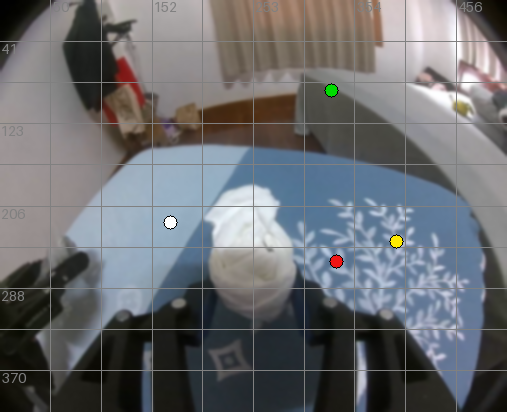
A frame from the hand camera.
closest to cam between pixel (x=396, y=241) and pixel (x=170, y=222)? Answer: pixel (x=396, y=241)
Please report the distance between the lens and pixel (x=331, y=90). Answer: 79.1 cm
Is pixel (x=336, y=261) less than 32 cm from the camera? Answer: yep
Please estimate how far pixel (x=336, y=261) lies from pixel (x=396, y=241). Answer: 6.4 cm
